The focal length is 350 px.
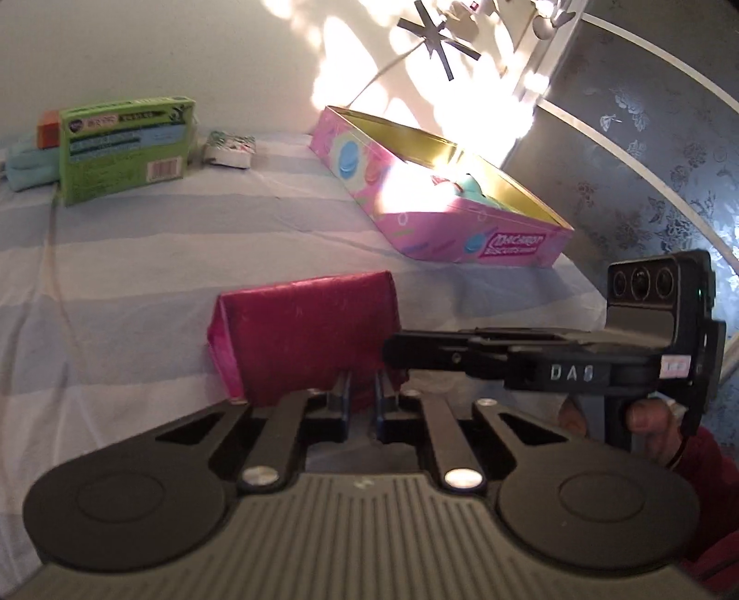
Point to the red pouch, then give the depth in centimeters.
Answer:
(305, 335), 15.1 centimeters

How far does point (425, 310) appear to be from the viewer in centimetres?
26.9

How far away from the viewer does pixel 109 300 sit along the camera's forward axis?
0.163 meters

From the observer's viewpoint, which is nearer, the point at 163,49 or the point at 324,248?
the point at 324,248

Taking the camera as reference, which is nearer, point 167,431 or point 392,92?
point 167,431

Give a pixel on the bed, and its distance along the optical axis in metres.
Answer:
(139,277), 0.184 metres

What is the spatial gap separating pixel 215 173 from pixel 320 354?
0.261 metres

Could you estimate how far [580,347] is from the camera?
0.415 feet

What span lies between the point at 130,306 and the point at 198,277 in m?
0.051

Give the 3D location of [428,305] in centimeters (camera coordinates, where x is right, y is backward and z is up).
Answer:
(5.4, -27.5, -0.6)

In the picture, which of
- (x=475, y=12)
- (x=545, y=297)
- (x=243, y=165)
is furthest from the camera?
(x=475, y=12)

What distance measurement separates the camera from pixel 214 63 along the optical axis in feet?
1.233

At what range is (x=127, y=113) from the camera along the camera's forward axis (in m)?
0.197

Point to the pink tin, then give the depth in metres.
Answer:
[462,236], 0.325 metres

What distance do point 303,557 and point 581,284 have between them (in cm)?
59.1

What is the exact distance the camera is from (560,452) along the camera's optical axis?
2.37 inches

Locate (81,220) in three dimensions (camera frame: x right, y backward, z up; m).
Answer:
(-0.216, -0.195, 0.059)

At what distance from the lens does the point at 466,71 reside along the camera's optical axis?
0.601 metres

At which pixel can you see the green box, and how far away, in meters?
[125,148], 0.216 meters

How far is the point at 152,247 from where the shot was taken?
20.8cm

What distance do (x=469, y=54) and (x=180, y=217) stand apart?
0.664m
